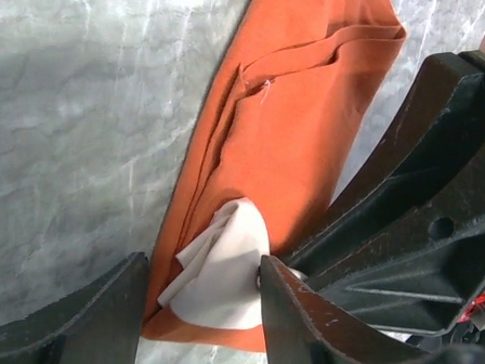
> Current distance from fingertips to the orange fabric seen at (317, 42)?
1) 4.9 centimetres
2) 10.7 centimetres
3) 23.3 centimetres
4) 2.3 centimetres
2)
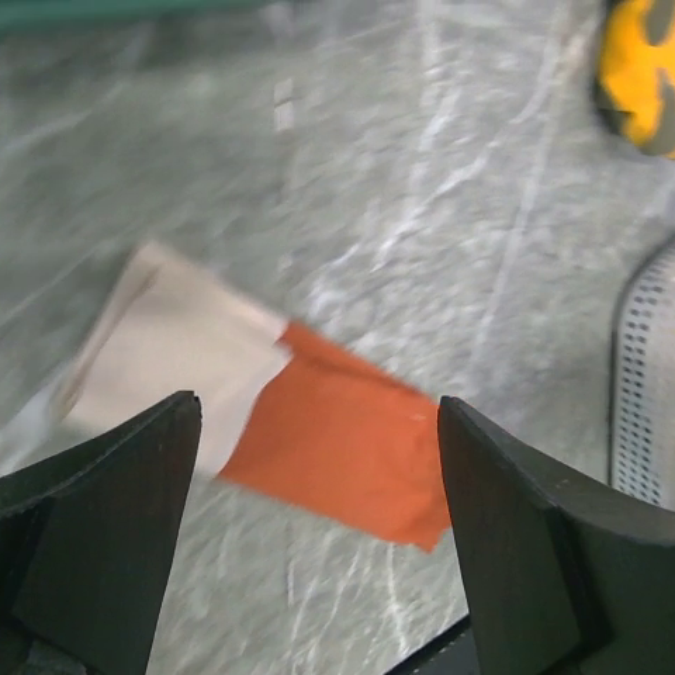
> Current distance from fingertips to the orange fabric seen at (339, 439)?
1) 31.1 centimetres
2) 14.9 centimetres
2)
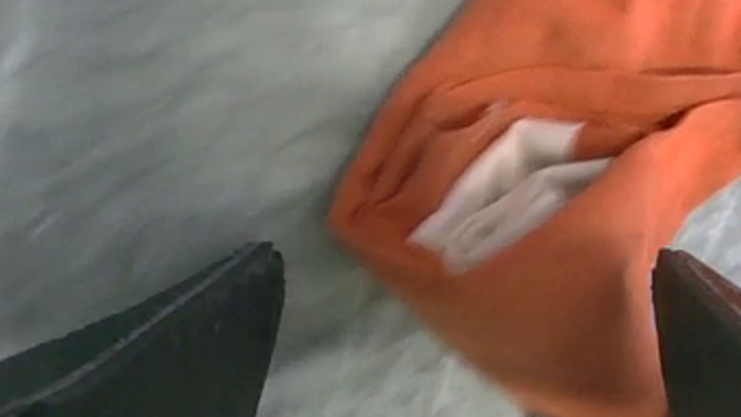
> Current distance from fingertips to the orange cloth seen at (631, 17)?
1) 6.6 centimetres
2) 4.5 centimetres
1)
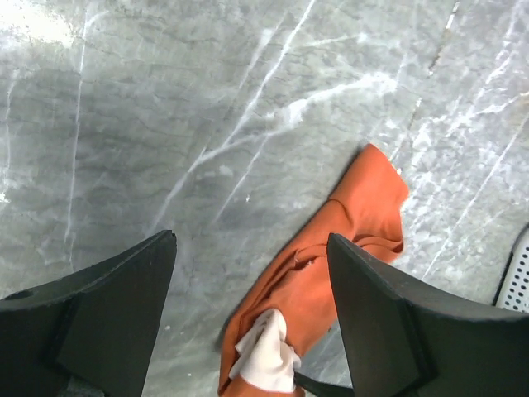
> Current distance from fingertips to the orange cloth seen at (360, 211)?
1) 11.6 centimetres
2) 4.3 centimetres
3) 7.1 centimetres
1)
